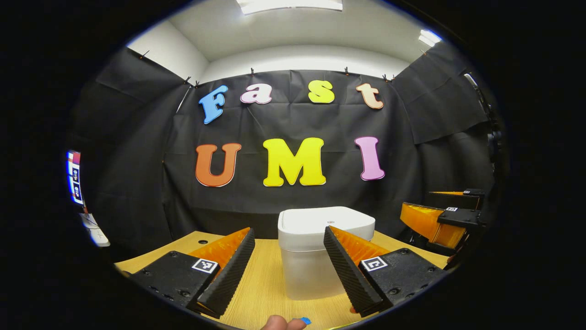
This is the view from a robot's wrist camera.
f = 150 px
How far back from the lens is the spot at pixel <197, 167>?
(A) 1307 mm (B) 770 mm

B

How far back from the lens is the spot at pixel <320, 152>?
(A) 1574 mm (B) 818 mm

B

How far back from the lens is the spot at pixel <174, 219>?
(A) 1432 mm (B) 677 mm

B

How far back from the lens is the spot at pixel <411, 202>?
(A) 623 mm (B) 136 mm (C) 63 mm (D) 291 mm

A

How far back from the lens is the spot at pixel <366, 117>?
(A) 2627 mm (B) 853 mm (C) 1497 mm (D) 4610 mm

B

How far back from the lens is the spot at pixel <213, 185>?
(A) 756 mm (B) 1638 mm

A

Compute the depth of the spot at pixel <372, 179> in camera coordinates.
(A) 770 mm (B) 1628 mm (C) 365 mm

A

